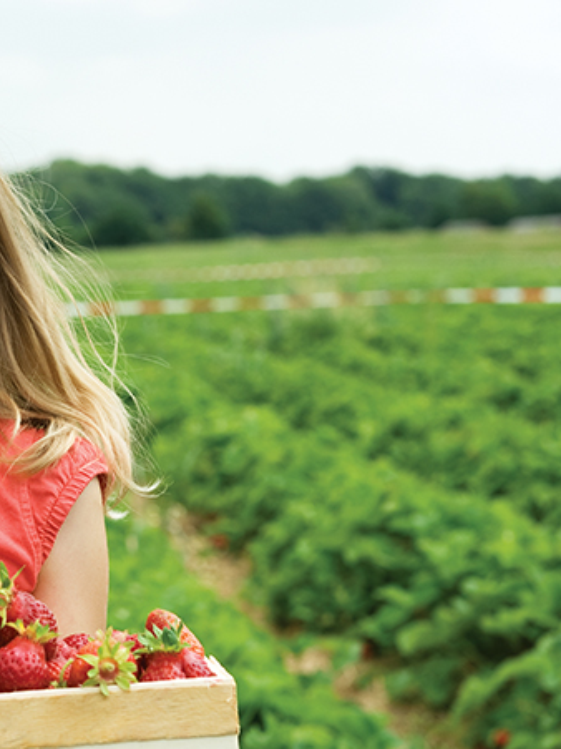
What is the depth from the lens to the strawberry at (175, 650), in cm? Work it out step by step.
Opposite edges: (141, 674), (215, 674)
True size across the line of sight ~ 3.1 cm
Size in pixels = 215 - 141 = 74 px
Focal length ~ 2090 px
Distance = focal length * true size / size in pixels = 2090 * 3.1 / 74 = 87.6 cm
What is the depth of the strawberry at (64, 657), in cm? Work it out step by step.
Opposite edges: (84, 633), (56, 686)
True size across the line of sight ~ 2.6 cm
Size in pixels = sqrt((84 - 56)**2 + (686 - 633)**2) = 60 px
Distance = focal length * true size / size in pixels = 2090 * 2.6 / 60 = 90.6 cm
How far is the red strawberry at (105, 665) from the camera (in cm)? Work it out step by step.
Opposite edges: (64, 668), (137, 668)
True size across the line of sight ~ 3.0 cm
Size in pixels = 137 - 64 = 73 px
Distance = focal length * true size / size in pixels = 2090 * 3.0 / 73 = 85.9 cm
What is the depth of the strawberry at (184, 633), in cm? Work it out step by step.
Opposite edges: (145, 623), (205, 651)
True size across the line of sight ~ 2.8 cm
Size in pixels = sqrt((205 - 145)**2 + (651 - 623)**2) = 66 px
Distance = focal length * true size / size in pixels = 2090 * 2.8 / 66 = 88.7 cm
